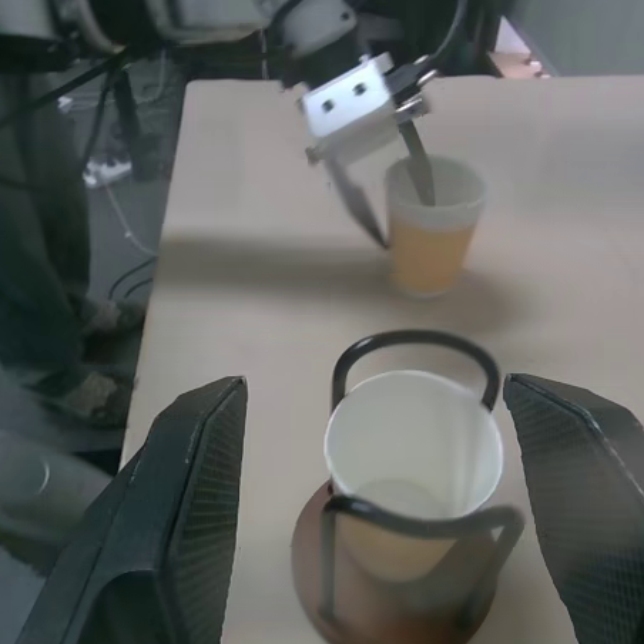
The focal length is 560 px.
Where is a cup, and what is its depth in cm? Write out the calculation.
Position in the image: (430, 235)
Opposite edges: (435, 156), (435, 295)
Size in pixels = 295 - 156 = 139 px
Physical size ≈ 9.8 cm
Distance = focal length * physical size / size in pixels = 560 * 9.8 / 139 = 39.5 cm
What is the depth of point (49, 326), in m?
1.01
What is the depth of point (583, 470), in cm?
7.5
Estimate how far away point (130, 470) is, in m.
0.07
